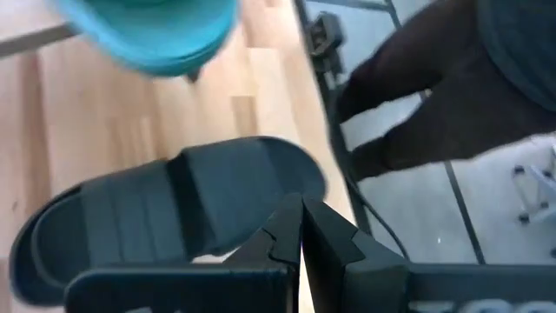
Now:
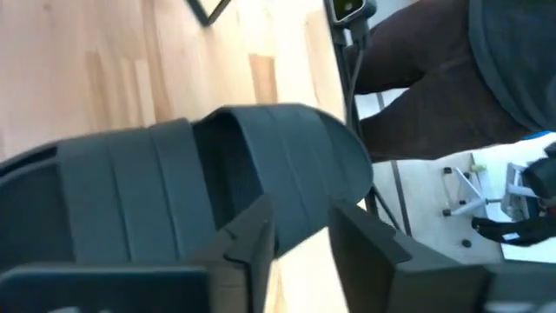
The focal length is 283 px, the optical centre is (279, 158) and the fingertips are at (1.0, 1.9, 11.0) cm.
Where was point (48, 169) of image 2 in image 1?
[75, 202]
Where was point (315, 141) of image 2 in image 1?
[258, 164]
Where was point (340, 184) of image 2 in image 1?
[282, 194]
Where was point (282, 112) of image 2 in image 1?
[229, 146]
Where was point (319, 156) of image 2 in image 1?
[263, 175]
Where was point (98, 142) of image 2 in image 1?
[104, 181]
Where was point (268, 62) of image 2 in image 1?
[248, 100]
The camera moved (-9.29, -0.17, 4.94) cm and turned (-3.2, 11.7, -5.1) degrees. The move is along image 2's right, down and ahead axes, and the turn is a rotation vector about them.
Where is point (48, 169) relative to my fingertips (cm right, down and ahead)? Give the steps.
In image 1: (75, 202)
Lens distortion: small
Without the rotation = (75, 202) rotated by (3.2, -11.7, 5.1) degrees = (-31, 168)
Shift in x = -31 - 48 = -79 px
Pixels from centre = -31 - 279 = -310 px
Depth = (focal length · move right - pixels from centre · move ahead) / shift = (283 · (-9.29) - (-310) · 4.94) / (-79) = (-2629.07 - (-1531.4)) / (-79) = -1097.67 / (-79) = 13.9 cm
Right of the camera ≈ -11.6 cm
Down from the camera ≈ 0.6 cm
Offset = (right, down, depth) - fingertips = (-11.6, 0.6, 13.9) - (1.0, 1.9, 11.0) = (-12.6, -1.3, 2.9) cm
Would the fingertips close on that exact spot? no
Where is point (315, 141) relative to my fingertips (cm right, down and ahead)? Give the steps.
In image 1: (258, 164)
Lens distortion: small
Without the rotation = (258, 164) rotated by (3.2, -11.7, 5.1) degrees = (198, 143)
Shift in x = 198 - 315 = -117 px
Pixels from centre = 198 - 279 = -81 px
Depth = (focal length · move right - pixels from centre · move ahead) / shift = (283 · (-9.29) - (-81) · 4.94) / (-117) = (-2629.07 - (-400.14)) / (-117) = -2228.93 / (-117) = 19.1 cm
Right of the camera = (x - centre x) · depth / focal length = (315 - 279) · 19.1 / 283 = 2.4 cm
Down from the camera = (y - centre y) · depth / focal length = (141 - 158) · 19.1 / 283 = -1.1 cm
Offset = (right, down, depth) - fingertips = (2.4, -1.1, 19.1) - (1.0, 1.9, 11.0) = (1.4, -3.0, 8.1) cm
Would the fingertips close on that exact spot? no
